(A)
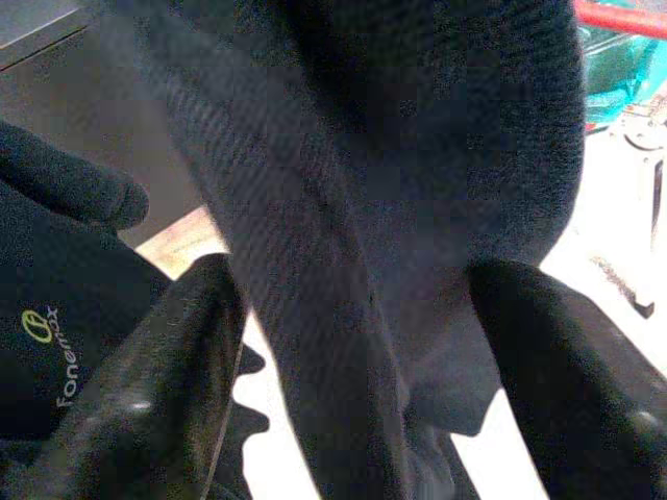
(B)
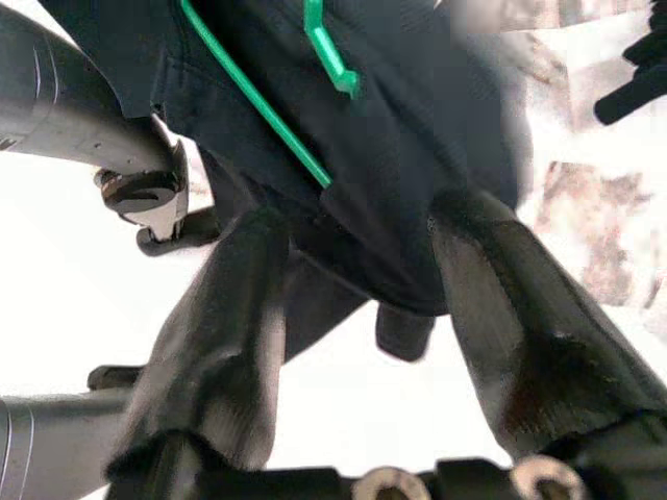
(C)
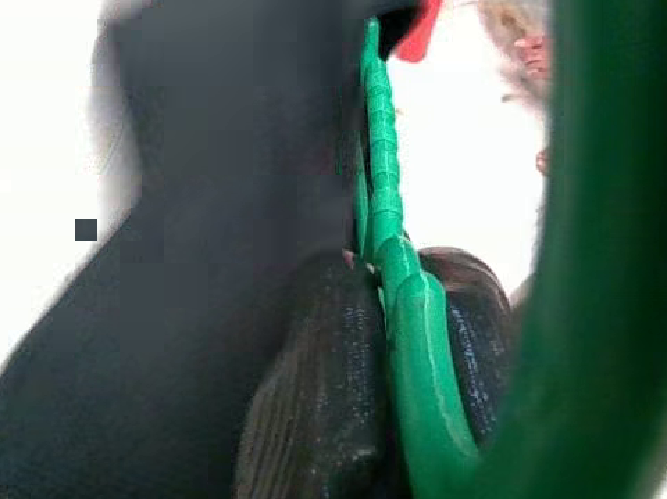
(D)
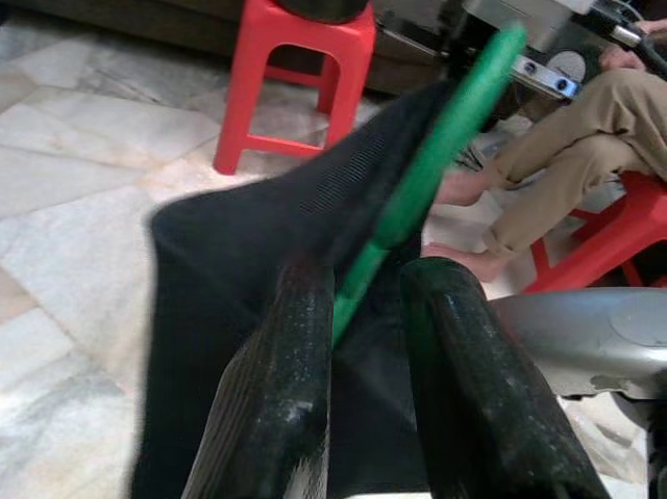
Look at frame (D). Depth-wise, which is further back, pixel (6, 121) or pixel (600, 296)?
Pixel (6, 121) is farther.
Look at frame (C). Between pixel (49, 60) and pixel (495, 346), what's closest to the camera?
Pixel (495, 346), I think.
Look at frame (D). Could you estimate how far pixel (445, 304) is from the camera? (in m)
I'd say 0.071 m.
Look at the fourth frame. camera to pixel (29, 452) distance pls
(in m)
Roughly 0.643 m.
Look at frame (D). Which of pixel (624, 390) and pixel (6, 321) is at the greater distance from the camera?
That's pixel (6, 321).
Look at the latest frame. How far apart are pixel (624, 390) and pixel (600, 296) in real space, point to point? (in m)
Roughly 0.065 m.
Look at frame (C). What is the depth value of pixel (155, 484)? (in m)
It's about 0.076 m away.
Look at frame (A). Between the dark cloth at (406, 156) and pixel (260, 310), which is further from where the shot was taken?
My answer is the dark cloth at (406, 156).
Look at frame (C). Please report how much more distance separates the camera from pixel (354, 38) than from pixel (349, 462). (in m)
Pixel (354, 38) is 0.075 m farther back.
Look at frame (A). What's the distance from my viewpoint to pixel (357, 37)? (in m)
It's roughly 0.062 m from the lens.
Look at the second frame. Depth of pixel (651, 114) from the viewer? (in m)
0.898 m from the camera.
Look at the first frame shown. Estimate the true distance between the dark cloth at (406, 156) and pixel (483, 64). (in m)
It comes to 0.021 m.
